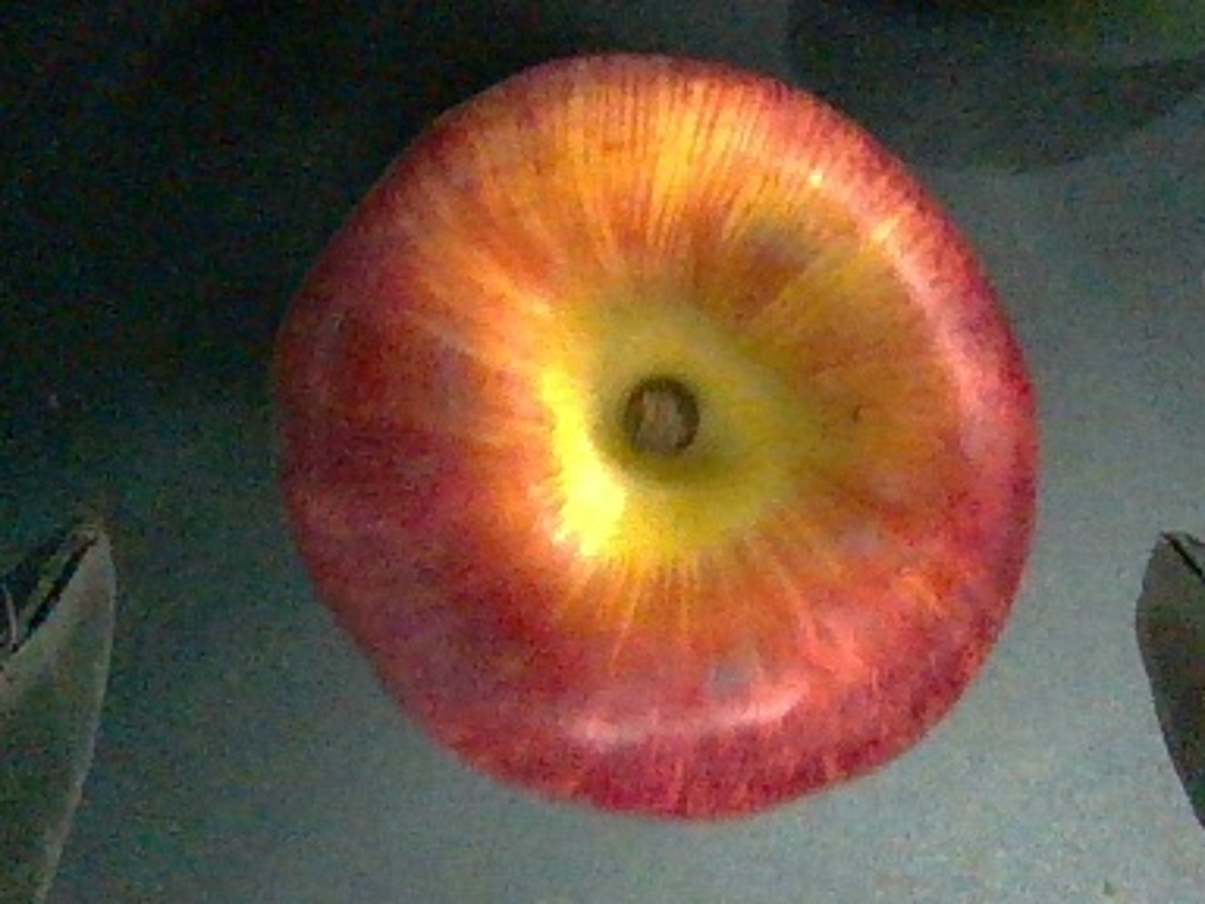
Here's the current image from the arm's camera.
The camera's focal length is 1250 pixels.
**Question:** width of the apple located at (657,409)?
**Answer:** 7.0 cm

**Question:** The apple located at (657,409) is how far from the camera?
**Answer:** 11.1 cm

